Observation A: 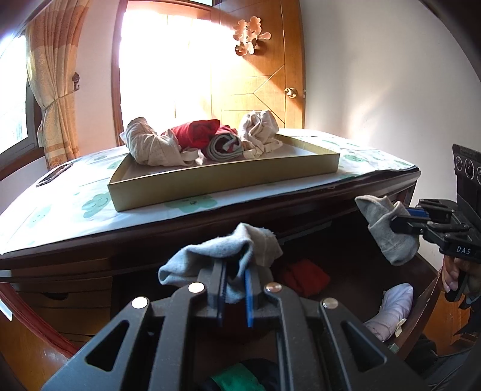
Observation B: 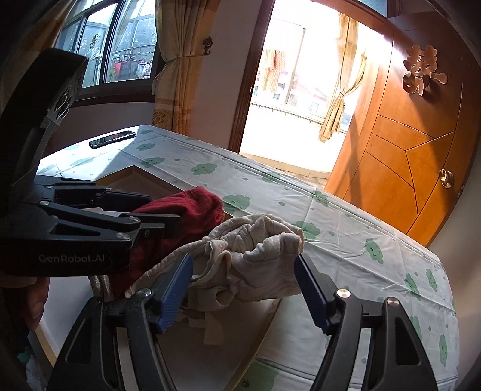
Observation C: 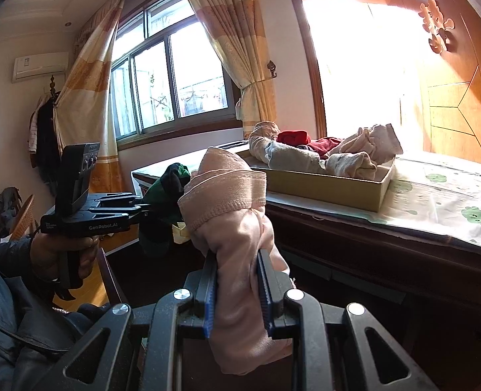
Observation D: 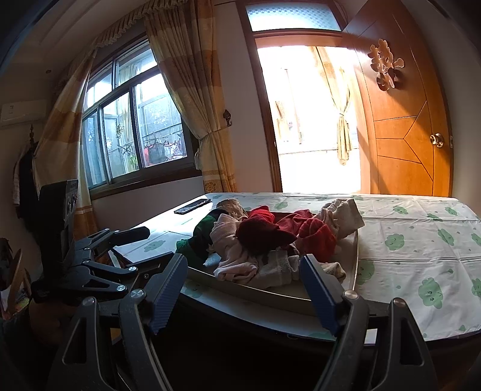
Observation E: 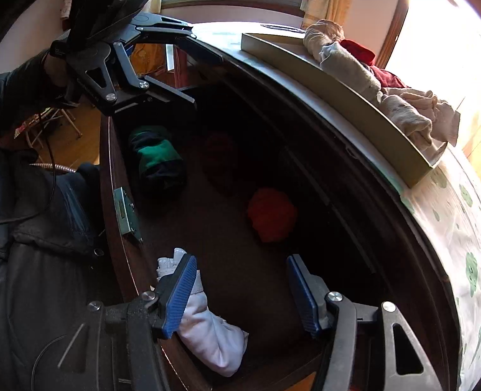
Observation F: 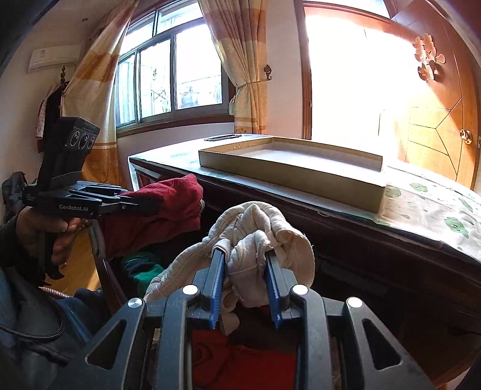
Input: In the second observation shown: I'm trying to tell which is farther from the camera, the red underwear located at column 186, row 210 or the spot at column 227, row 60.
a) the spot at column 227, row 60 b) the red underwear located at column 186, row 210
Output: a) the spot at column 227, row 60
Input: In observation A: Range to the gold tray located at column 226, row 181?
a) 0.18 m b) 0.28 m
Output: a) 0.18 m
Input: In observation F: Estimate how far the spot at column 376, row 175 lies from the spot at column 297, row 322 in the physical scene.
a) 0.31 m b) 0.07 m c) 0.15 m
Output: a) 0.31 m
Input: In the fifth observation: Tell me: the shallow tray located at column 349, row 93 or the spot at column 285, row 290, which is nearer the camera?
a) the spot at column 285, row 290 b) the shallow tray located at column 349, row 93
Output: b) the shallow tray located at column 349, row 93
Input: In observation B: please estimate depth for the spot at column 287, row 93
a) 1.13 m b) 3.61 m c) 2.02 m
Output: c) 2.02 m
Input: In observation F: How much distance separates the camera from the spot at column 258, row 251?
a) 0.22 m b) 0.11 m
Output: b) 0.11 m
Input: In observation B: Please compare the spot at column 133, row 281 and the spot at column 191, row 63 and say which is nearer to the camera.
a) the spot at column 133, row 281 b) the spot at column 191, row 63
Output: a) the spot at column 133, row 281
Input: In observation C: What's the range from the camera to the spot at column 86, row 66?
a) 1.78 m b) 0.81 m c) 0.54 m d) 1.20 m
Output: d) 1.20 m
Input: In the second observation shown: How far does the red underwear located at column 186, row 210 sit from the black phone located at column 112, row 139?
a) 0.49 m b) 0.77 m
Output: a) 0.49 m
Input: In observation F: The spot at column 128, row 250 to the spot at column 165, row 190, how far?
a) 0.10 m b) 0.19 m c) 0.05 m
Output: a) 0.10 m
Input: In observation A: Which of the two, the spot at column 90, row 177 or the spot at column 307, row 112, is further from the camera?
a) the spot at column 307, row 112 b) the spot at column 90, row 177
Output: a) the spot at column 307, row 112
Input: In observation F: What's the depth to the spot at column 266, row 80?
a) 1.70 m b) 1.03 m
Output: b) 1.03 m
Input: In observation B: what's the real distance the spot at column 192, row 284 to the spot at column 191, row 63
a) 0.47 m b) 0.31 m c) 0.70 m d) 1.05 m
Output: d) 1.05 m
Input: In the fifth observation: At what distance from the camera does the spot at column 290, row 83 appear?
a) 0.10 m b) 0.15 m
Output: b) 0.15 m
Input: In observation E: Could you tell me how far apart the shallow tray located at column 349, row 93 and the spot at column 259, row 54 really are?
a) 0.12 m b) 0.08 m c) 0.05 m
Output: a) 0.12 m
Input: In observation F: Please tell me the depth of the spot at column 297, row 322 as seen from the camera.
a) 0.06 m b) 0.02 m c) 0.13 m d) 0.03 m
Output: a) 0.06 m
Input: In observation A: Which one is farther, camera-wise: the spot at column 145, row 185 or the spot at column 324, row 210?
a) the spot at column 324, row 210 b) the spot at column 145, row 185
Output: a) the spot at column 324, row 210
